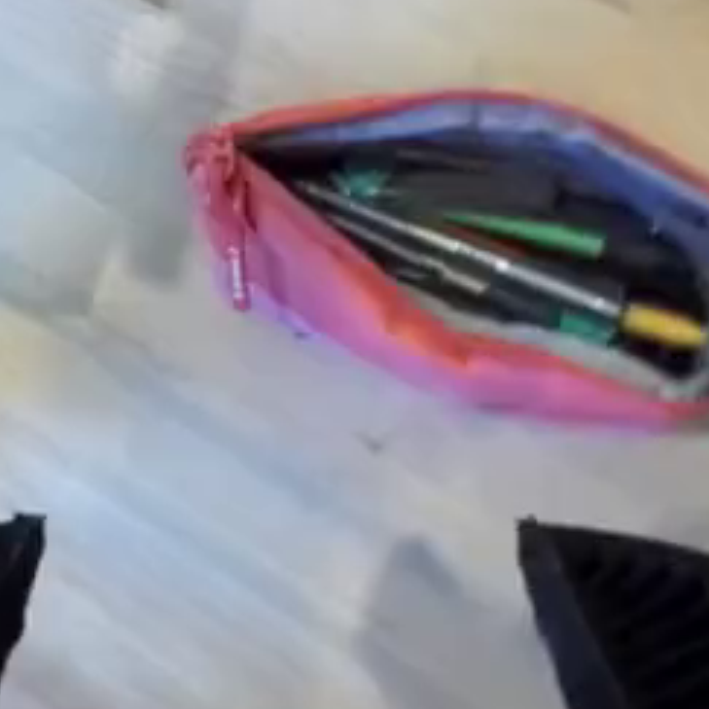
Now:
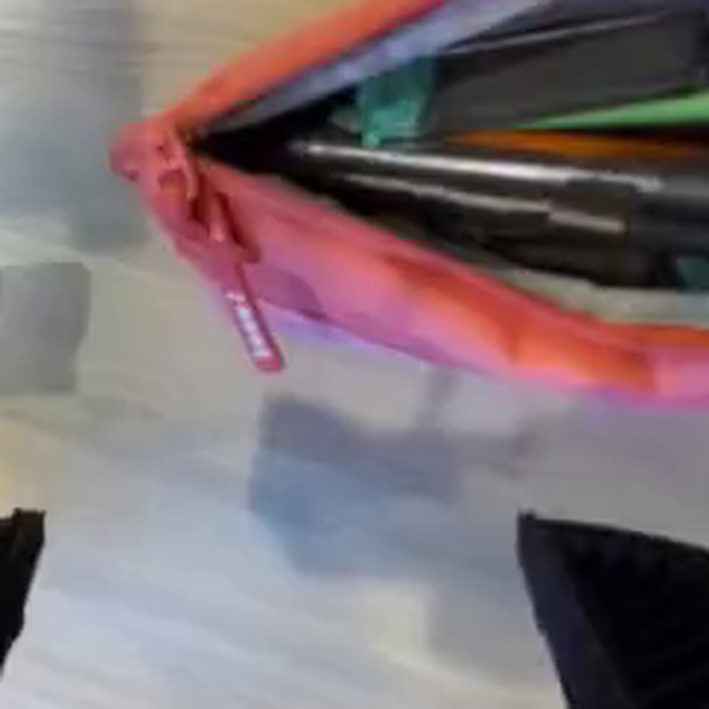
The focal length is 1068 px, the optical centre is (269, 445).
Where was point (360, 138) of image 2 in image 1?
[340, 190]
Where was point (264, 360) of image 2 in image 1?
[238, 300]
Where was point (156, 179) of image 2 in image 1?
[210, 160]
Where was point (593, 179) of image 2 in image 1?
[471, 253]
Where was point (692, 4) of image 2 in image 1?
[556, 168]
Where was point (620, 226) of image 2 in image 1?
[482, 288]
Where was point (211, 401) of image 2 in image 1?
[191, 349]
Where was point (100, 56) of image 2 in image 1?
[190, 100]
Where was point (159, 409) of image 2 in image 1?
[152, 345]
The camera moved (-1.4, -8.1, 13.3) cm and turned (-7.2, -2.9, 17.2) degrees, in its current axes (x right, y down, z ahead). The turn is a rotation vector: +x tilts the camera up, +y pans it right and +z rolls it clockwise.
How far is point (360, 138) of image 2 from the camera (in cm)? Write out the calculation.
In image 1: (340, 190)
Lens distortion: small
Corrected for the turn = (340, 190) rotated by (7.2, 2.9, -17.2) degrees = (295, 26)
Disparity in y = 26 - 138 = -112 px
Pixels from centre = 26 - 445 = -419 px
Depth = (focal length * move down - pixels from centre * move ahead) / disparity = (1068 * (-8.1) - (-419) * 13.3) / (-112) = (-8650.8 - (-5572.7)) / (-112) = -3078.1 / (-112) = 27.5 cm
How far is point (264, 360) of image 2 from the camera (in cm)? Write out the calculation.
In image 1: (238, 300)
Lens distortion: small
Corrected for the turn = (238, 300) rotated by (7.2, 2.9, -17.2) degrees = (228, 171)
Disparity in y = 171 - 360 = -189 px
Pixels from centre = 171 - 445 = -274 px
Depth = (focal length * move down - pixels from centre * move ahead) / disparity = (1068 * (-8.1) - (-274) * 13.3) / (-189) = (-8650.8 - (-3644.2)) / (-189) = -5006.6 / (-189) = 26.5 cm
